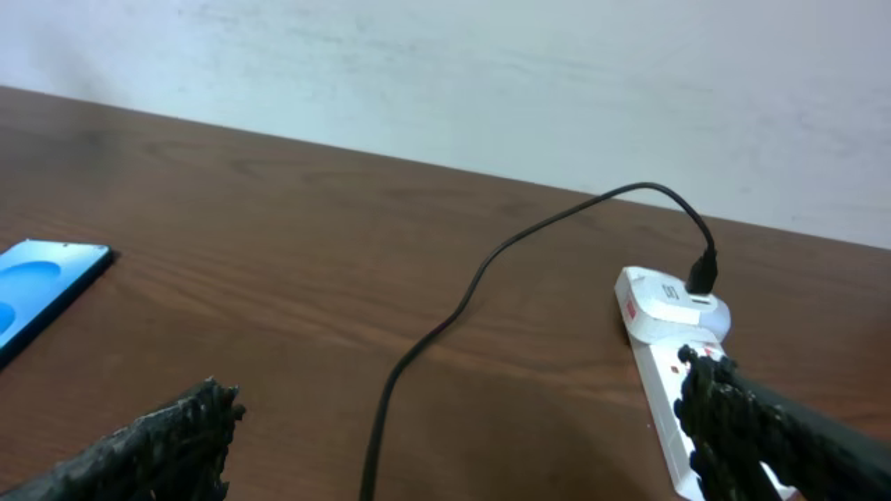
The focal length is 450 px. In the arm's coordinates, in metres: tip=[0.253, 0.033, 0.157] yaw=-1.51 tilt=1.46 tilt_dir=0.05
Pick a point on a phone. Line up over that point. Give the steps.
Phone: pixel (48, 269)
Spot straight below the gripper: below the image
Error right in the image: about -0.282 m
Error up in the image: about 0.217 m
Image right, in the arm's axes = (cos(yaw), sin(yaw)) = (cos(-1.51), sin(-1.51)) = (0.061, -0.998)
Image up, in the arm's axes = (-sin(yaw), cos(yaw)) = (0.998, 0.061)
Move = error right * image right + error up * image up = -0.282 * (0.061, -0.998) + 0.217 * (0.998, 0.061) = (0.199, 0.295) m
Target = tip + move = (0.253, 0.033) + (0.199, 0.295) = (0.452, 0.328) m
Length of the move = sqrt(0.199^2 + 0.295^2) = 0.356 m
Lined up to begin with (within 0.02 m)? 0.356 >= 0.02, so no
